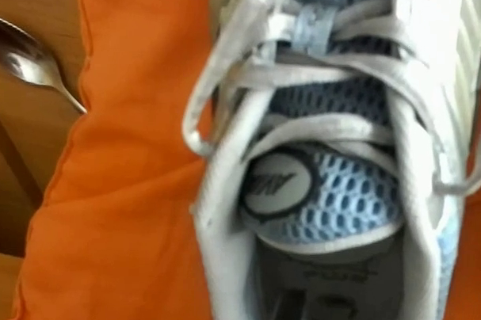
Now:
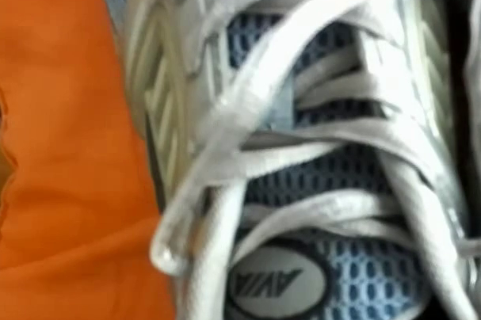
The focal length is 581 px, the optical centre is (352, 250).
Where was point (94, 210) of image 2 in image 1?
[161, 155]
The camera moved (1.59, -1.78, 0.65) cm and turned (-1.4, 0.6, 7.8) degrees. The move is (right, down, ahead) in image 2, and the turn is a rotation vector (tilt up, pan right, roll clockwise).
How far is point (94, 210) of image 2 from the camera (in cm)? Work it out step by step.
Same point in image 1: (161, 155)
Lens distortion: small
Corrected for the turn = (161, 155) rotated by (1.4, -0.6, -7.8) degrees = (141, 168)
Shift in x = 141 - 94 = 47 px
Pixels from centre = 141 - 352 = -211 px
Depth = (focal length * move right - pixels from centre * move ahead) / shift = (581 * 1.59 - (-211) * 0.65) / 47 = (923.79 - (-137.15)) / 47 = 1060.94 / 47 = 22.6 cm
